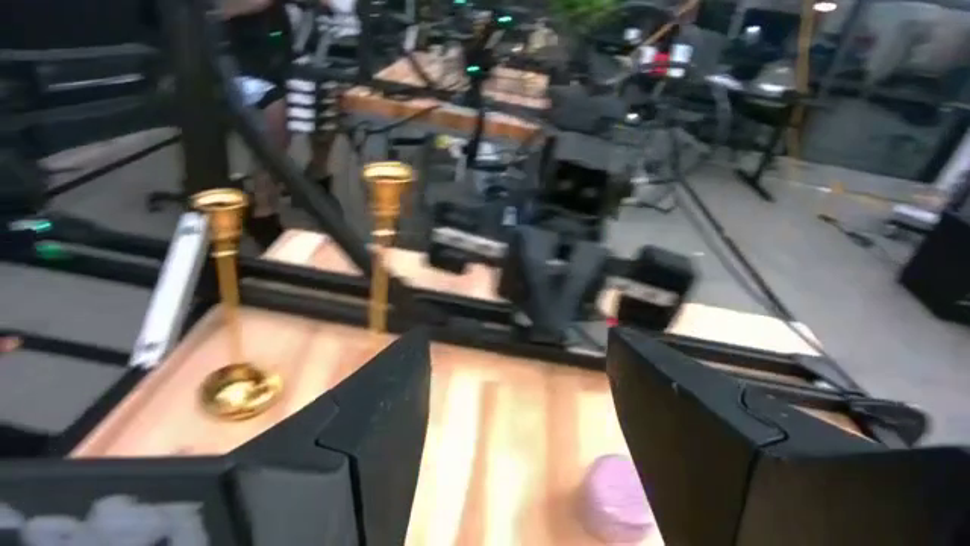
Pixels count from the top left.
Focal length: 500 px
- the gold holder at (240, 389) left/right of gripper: Left.
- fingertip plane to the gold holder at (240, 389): 11 inches.
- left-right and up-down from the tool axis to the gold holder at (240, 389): 9 inches to the left, then 8 inches down.
